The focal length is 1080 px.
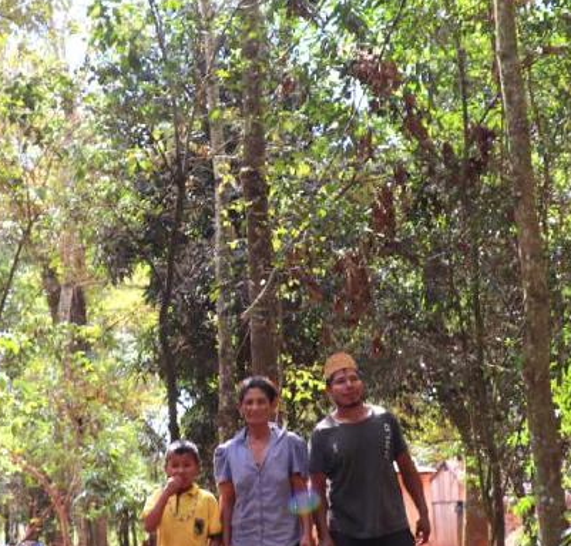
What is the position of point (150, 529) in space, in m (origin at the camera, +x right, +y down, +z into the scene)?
(-0.74, 1.41, 6.12)

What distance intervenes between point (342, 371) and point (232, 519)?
1029 mm

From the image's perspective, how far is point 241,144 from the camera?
38.8ft

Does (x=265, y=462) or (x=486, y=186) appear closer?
(x=265, y=462)

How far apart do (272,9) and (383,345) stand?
4283mm

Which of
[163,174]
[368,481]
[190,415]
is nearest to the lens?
[368,481]

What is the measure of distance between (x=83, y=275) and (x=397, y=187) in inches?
501

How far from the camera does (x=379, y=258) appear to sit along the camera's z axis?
1161 cm

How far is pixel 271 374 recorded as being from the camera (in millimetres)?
11927

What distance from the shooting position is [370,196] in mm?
10339

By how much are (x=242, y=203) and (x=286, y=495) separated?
523 cm

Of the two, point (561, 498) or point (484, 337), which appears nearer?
point (561, 498)

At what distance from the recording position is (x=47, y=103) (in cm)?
979

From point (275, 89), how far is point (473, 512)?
12.3 meters

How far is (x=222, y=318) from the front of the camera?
1146 centimetres

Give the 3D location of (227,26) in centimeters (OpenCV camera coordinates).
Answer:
(-46, -196, 853)

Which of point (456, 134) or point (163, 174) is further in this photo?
point (163, 174)

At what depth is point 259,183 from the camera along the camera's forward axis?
1120cm

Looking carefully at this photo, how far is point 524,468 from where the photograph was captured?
10852 mm

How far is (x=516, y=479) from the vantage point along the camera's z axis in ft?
37.1

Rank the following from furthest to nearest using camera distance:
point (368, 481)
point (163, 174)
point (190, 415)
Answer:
point (190, 415), point (163, 174), point (368, 481)

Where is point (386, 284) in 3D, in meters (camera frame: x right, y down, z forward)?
(1.15, 0.13, 12.28)

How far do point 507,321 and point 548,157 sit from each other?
180 centimetres
